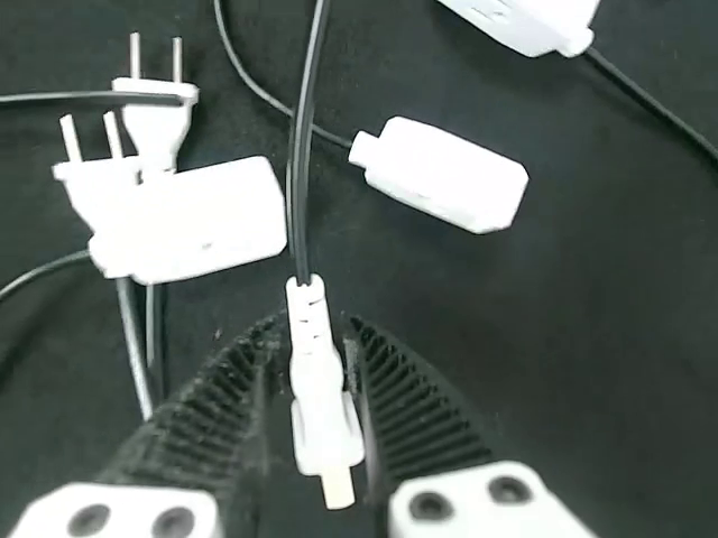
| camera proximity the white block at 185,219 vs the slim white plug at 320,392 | the slim white plug |
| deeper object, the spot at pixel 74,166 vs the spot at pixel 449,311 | the spot at pixel 449,311 |
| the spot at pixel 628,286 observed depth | 20.0 cm |
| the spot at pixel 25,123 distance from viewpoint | 16.7 cm |
